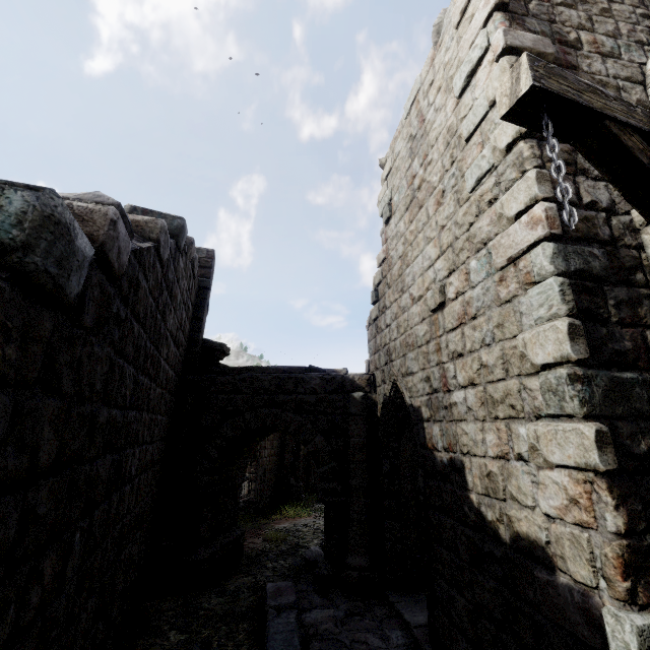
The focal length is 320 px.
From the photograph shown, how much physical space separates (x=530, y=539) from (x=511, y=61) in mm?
5143

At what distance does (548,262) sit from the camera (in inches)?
118

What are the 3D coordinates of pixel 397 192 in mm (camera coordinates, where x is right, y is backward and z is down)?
(1628, -7285, -2971)

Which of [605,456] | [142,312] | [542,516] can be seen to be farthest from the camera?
[142,312]

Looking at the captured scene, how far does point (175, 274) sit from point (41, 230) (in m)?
4.45

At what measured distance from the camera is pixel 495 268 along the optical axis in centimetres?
381

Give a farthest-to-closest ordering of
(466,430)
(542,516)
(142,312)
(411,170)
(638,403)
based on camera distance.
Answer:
(411,170) → (466,430) → (142,312) → (542,516) → (638,403)

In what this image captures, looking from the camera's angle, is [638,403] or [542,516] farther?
[542,516]

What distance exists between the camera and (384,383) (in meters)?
7.31

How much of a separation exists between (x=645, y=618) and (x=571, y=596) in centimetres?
47

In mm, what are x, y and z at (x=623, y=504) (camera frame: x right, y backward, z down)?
(2230, -2432, 1341)

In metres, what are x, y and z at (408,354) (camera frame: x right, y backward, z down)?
(1.57, -6.09, 0.56)

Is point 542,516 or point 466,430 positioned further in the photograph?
point 466,430

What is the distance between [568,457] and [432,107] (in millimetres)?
5880

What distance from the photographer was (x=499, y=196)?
3.82 m

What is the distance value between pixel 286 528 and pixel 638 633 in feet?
43.0

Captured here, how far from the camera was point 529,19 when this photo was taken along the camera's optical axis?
13.7 ft

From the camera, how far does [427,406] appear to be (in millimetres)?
5246

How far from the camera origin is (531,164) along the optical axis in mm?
3406

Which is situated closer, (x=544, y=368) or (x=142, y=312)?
(x=544, y=368)

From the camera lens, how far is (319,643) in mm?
4785

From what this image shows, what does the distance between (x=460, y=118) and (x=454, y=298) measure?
8.80 feet

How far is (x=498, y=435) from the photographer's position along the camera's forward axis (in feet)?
11.7
